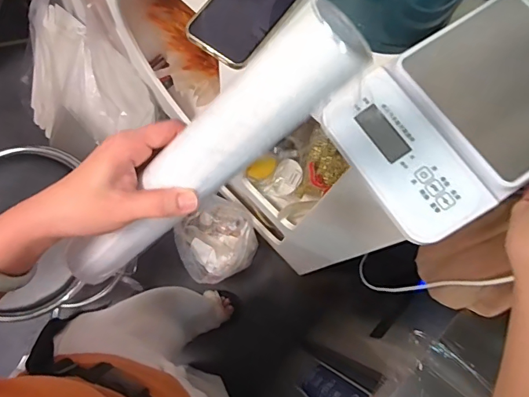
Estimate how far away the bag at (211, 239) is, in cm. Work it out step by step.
Opposite edges: (179, 257), (253, 220)
True size ≈ 25.0 cm
Size in pixels = √((253 - 179)² + (257 - 220)²) = 83 px
Focal length ≈ 430 px
Depth = focal length × true size / size in pixels = 430 × 25.0 / 83 = 129.5 cm
